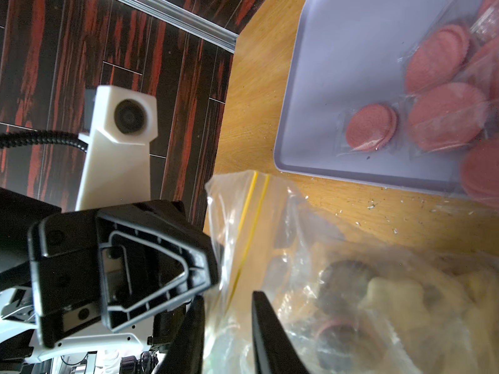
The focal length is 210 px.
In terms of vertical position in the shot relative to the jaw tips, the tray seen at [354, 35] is further up.
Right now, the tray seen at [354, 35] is 12.2 inches from the gripper tips.
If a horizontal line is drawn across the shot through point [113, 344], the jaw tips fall above it.
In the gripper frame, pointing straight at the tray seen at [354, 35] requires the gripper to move up.
